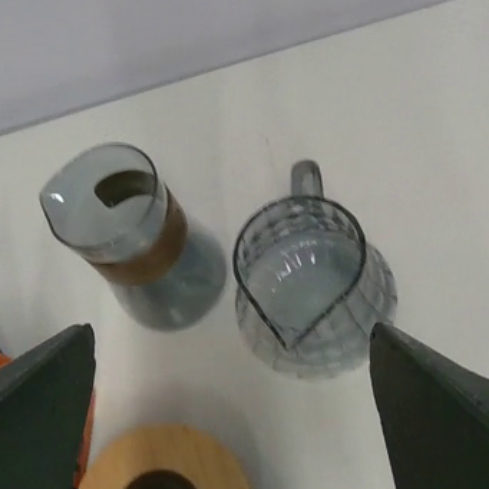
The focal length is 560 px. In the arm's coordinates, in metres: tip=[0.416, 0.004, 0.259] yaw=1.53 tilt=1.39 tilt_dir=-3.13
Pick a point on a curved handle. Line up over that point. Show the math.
Curved handle: at (306, 172)
Spot straight below the gripper: (333, 472)
Offset right in the image ≈ -0.001 m
Offset up in the image ≈ 0.227 m
Image right, in the arm's axes = (cos(yaw), sin(yaw)) = (cos(1.53), sin(1.53)) = (0.041, 0.999)
Image up, in the arm's axes = (-sin(yaw), cos(yaw)) = (-0.999, 0.041)
Move = offset right × image right + offset up × image up = -0.001 × (0.041, 0.999) + 0.227 × (-0.999, 0.041) = (-0.227, 0.008) m
Goal = tip + move = (0.416, 0.004) + (-0.227, 0.008) = (0.189, 0.012) m
Distance to move = √((-0.227)² + 0.008²) = 0.227 m
Lined up before the move (within 0.02 m)? 0.227 ≥ 0.02, so no
